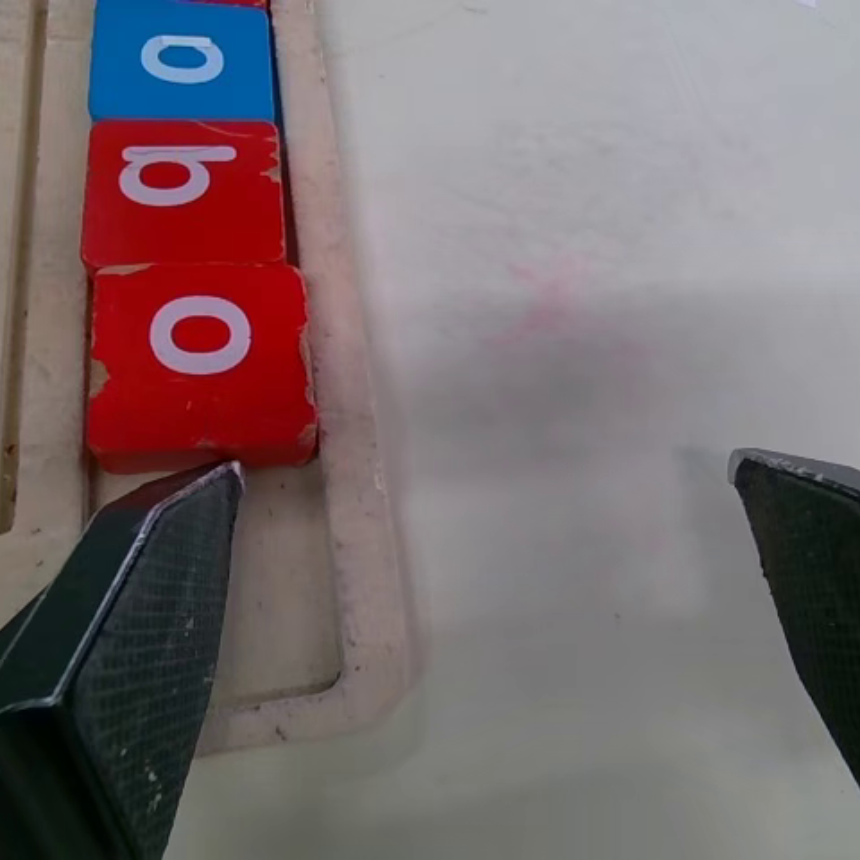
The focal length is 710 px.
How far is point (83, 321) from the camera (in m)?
0.108
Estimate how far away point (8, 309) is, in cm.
10.7
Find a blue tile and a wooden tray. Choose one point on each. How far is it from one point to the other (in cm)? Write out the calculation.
Blue tile: at (169, 61), depth ≈ 12.7 cm
Wooden tray: at (316, 640), depth ≈ 9.5 cm
Gap across the image ≈ 10.0 cm
Depth gap = 12.7 - 9.5 = 3.2 cm
Distance = sqrt(gap across the image^2 + depth gap^2) = sqrt(10.0^2 + 3.2^2) = 10.5 cm
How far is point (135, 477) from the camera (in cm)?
10.0
